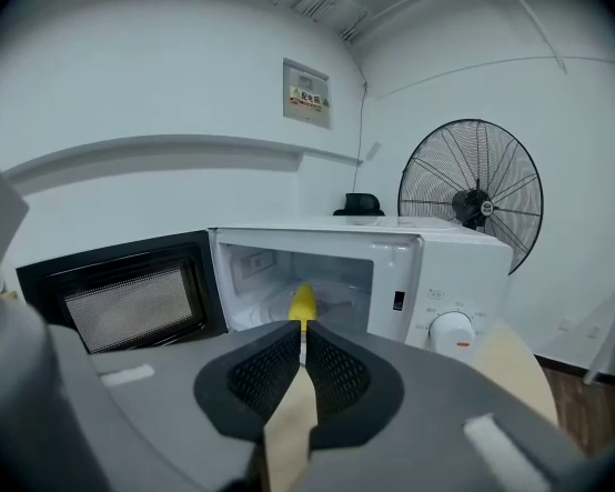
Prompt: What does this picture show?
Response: A gripper points a yellow item toward the inside of an open white microwave, with a large black fan by the white wall behind it.

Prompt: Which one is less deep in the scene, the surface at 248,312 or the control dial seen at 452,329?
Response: The control dial seen at 452,329

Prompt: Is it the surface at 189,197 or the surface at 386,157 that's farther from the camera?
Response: The surface at 386,157

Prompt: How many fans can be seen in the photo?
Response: There is one fan.

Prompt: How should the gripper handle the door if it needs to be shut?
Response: Move clear of the opening first, then push the door gently around on its hinge until it closes.

